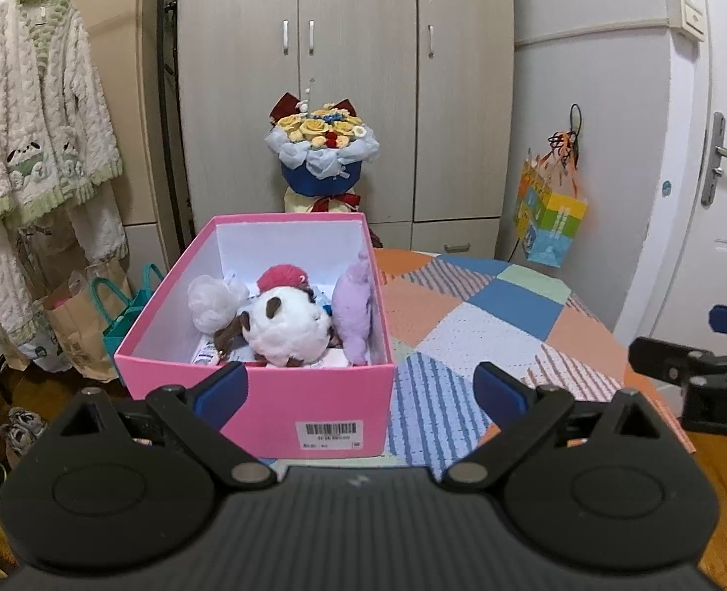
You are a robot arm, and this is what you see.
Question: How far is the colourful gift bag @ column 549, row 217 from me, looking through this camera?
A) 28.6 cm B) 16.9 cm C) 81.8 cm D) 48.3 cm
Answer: C)

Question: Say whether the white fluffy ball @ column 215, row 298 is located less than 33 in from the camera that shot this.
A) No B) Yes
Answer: B)

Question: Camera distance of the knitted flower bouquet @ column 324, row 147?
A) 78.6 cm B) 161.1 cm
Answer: A)

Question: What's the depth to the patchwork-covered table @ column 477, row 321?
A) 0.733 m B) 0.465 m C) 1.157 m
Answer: B)

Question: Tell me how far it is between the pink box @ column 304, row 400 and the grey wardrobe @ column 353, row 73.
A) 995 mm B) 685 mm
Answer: A)

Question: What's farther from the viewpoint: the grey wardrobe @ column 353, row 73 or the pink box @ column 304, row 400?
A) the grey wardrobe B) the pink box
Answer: A)

